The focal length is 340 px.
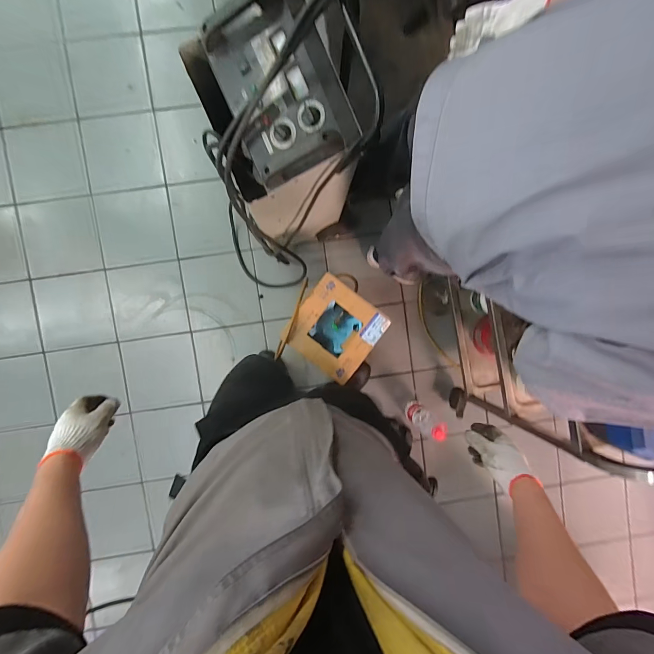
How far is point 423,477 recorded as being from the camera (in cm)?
120.4

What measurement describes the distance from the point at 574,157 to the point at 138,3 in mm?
1828

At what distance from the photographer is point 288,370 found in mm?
1433

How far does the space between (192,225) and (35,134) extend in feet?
2.244

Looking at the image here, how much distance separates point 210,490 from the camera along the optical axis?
35.5 centimetres

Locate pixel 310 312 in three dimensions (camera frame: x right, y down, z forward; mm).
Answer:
(-49, -43, 1020)

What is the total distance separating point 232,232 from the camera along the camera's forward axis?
1397 millimetres

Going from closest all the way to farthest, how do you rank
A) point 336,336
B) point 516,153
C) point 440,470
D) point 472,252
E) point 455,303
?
point 516,153, point 472,252, point 336,336, point 455,303, point 440,470

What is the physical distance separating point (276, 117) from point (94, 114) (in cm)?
109.7

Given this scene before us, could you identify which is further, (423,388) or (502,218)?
(423,388)

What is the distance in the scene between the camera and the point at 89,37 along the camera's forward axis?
4.370 ft

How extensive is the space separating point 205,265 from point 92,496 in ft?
2.905

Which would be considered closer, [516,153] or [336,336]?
[516,153]

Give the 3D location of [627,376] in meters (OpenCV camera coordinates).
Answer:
(0.336, 0.055, 0.377)

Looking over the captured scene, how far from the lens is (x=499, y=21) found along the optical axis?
0.565m

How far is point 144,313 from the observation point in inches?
55.03

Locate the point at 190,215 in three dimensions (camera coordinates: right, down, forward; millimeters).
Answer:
(-564, -459, 1393)

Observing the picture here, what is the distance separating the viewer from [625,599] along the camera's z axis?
1678mm

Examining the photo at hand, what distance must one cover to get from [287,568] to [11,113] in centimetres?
193.4

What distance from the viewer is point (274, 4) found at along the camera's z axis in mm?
692

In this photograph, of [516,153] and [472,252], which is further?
[472,252]

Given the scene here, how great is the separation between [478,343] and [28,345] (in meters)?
1.898

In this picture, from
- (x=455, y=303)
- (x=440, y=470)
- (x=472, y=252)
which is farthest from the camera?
(x=440, y=470)
